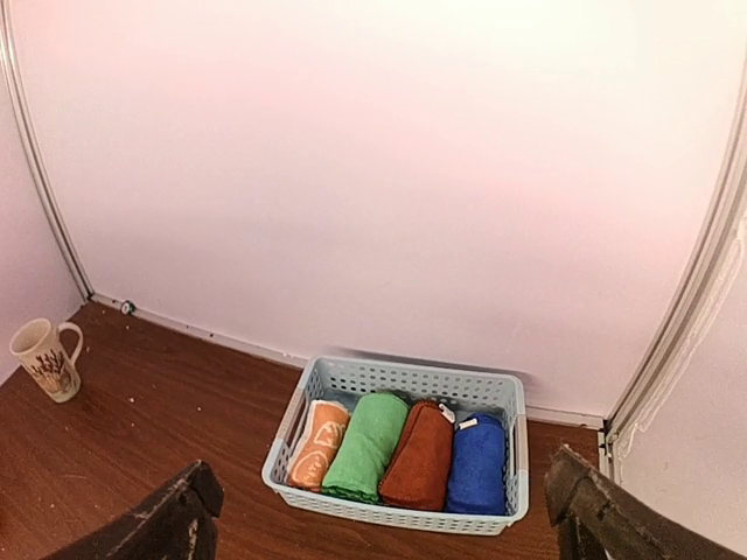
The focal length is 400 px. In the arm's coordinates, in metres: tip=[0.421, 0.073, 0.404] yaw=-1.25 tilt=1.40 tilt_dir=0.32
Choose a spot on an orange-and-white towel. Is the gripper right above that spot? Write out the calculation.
Orange-and-white towel: pixel (328, 419)
Where the gripper would land: below the picture
Gap right in the picture ≈ -0.071 m
Gap up in the picture ≈ 0.253 m
Picture right, in the arm's axes = (cos(yaw), sin(yaw)) = (cos(-1.25), sin(-1.25)) = (0.315, -0.949)
Picture up, in the arm's axes = (-sin(yaw), cos(yaw)) = (0.949, 0.315)
Move = gap right × picture right + gap up × picture up = -0.071 × (0.315, -0.949) + 0.253 × (0.949, 0.315) = (0.218, 0.147) m
Target = tip + move = (0.421, 0.073) + (0.218, 0.147) = (0.639, 0.220) m
Length of the move = √(0.218² + 0.147²) = 0.263 m
Lined up (within 0.02 m)? 0.263 ≥ 0.02, so no
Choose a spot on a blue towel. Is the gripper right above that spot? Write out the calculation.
Blue towel: pixel (475, 478)
Where the gripper would land: below the picture
Gap right in the picture ≈ 0.104 m
Gap up in the picture ≈ 0.166 m
Picture right, in the arm's axes = (cos(yaw), sin(yaw)) = (cos(-1.25), sin(-1.25)) = (0.315, -0.949)
Picture up, in the arm's axes = (-sin(yaw), cos(yaw)) = (0.949, 0.315)
Move = gap right × picture right + gap up × picture up = 0.104 × (0.315, -0.949) + 0.166 × (0.949, 0.315) = (0.190, -0.046) m
Target = tip + move = (0.421, 0.073) + (0.190, -0.046) = (0.611, 0.027) m
Length of the move = √(0.190² + (-0.046)²) = 0.195 m
Lined up (within 0.02 m)? 0.195 ≥ 0.02, so no
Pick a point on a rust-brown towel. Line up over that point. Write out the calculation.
Rust-brown towel: pixel (413, 484)
Where the gripper would land: below the picture
Gap right in the picture ≈ 0.031 m
Gap up in the picture ≈ 0.161 m
Picture right, in the arm's axes = (cos(yaw), sin(yaw)) = (cos(-1.25), sin(-1.25)) = (0.315, -0.949)
Picture up, in the arm's axes = (-sin(yaw), cos(yaw)) = (0.949, 0.315)
Move = gap right × picture right + gap up × picture up = 0.031 × (0.315, -0.949) + 0.161 × (0.949, 0.315) = (0.163, 0.021) m
Target = tip + move = (0.421, 0.073) + (0.163, 0.021) = (0.584, 0.094) m
Length of the move = √(0.163² + 0.021²) = 0.164 m
Lined up before moving (within 0.02 m)? 0.164 ≥ 0.02, so no
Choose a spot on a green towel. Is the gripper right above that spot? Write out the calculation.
Green towel: pixel (354, 477)
Where the gripper would land: below the picture
Gap right in the picture ≈ -0.035 m
Gap up in the picture ≈ 0.165 m
Picture right, in the arm's axes = (cos(yaw), sin(yaw)) = (cos(-1.25), sin(-1.25)) = (0.315, -0.949)
Picture up, in the arm's axes = (-sin(yaw), cos(yaw)) = (0.949, 0.315)
Move = gap right × picture right + gap up × picture up = -0.035 × (0.315, -0.949) + 0.165 × (0.949, 0.315) = (0.146, 0.085) m
Target = tip + move = (0.421, 0.073) + (0.146, 0.085) = (0.567, 0.158) m
Length of the move = √(0.146² + 0.085²) = 0.169 m
Lined up (within 0.02 m)? 0.169 ≥ 0.02, so no
